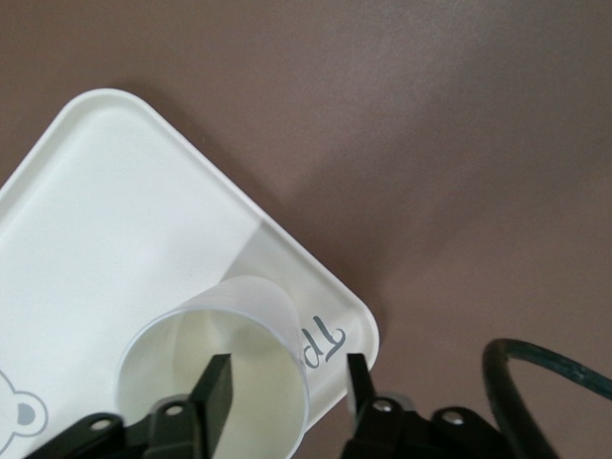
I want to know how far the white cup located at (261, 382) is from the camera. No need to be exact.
Roughly 21 centimeters.
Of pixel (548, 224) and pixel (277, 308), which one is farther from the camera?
Probably pixel (548, 224).
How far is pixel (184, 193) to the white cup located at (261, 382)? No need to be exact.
It comes to 11 centimeters.
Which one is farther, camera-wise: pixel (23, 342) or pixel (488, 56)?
Farther: pixel (23, 342)
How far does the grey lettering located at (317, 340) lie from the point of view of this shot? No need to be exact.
It's 23 centimeters away.
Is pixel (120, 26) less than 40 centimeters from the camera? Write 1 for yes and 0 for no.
1
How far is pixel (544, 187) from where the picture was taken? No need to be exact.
Looks like 21 centimeters.
